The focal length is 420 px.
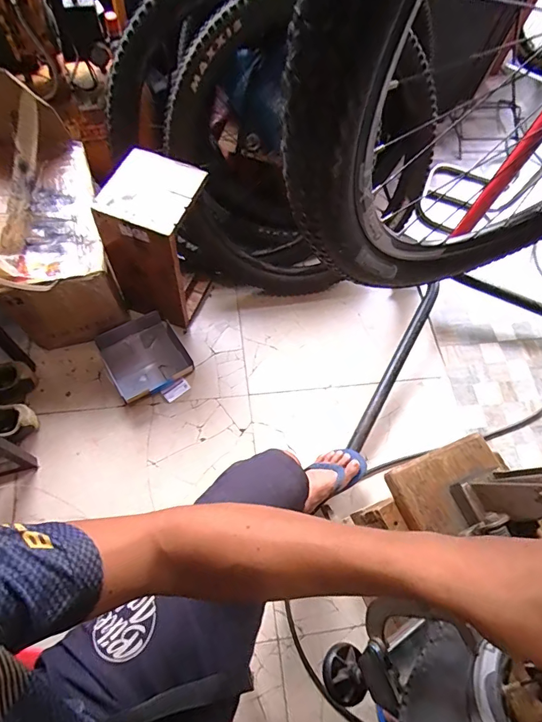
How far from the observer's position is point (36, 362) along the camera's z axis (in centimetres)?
113.5

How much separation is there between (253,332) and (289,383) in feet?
0.637

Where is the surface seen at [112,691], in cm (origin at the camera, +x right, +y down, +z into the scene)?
(-16.2, 33.7, 40.7)

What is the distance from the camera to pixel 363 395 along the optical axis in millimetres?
1196

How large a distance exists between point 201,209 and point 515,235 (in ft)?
2.603

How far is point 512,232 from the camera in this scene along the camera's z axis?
0.624 metres

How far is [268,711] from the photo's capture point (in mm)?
839

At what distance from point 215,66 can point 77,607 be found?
112.8 cm

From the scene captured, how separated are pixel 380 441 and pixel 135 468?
25.97 inches

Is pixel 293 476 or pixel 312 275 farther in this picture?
pixel 312 275

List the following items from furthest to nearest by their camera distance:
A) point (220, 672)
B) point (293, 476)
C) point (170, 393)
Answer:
1. point (170, 393)
2. point (293, 476)
3. point (220, 672)

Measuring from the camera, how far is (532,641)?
0.721 ft

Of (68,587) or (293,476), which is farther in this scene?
(293,476)

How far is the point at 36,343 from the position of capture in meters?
1.137

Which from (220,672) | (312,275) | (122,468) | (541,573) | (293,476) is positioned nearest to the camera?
(541,573)

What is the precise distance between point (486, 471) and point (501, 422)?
63.1 cm

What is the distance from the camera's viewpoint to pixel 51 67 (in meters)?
1.074

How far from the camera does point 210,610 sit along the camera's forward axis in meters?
0.474

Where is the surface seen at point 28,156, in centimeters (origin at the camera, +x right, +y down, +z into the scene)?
(-53.7, -44.9, 94.8)

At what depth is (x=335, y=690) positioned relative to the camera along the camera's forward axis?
427mm

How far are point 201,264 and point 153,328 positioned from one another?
9.78 inches

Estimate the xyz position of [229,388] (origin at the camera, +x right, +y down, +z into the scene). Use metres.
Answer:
(-0.118, 0.080, 1.179)

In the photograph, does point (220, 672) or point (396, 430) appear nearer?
point (220, 672)
